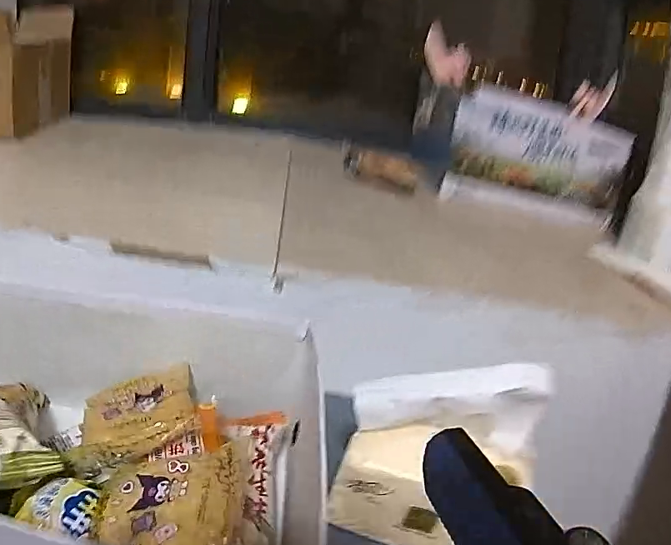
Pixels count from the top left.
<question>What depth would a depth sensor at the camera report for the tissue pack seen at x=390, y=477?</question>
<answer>30.9 centimeters</answer>
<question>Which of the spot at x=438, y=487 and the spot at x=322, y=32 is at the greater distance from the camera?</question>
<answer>the spot at x=322, y=32</answer>
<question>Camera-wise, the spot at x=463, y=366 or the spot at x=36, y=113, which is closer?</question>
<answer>the spot at x=463, y=366</answer>
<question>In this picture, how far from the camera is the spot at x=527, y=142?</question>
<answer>68.5 centimeters</answer>
